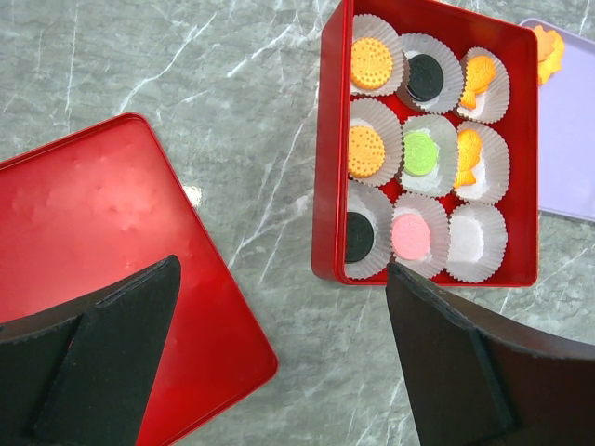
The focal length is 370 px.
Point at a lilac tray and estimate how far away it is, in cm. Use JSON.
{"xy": [567, 127], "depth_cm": 43.5}
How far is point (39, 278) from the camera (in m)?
0.269
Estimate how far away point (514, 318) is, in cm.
40.0
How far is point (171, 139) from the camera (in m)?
0.303
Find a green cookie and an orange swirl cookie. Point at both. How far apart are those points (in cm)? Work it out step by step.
Green cookie: pixel (420, 148), depth ~ 36.0 cm
Orange swirl cookie: pixel (370, 55), depth ~ 34.5 cm
Gap across the image ~ 10.1 cm
Depth gap = 36.0 - 34.5 = 1.5 cm
Total distance = sqrt(gap across the image**2 + depth gap**2) = sqrt(10.1**2 + 1.5**2) = 10.2 cm
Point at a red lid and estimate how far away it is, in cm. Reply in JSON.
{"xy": [96, 206], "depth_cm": 28.3}
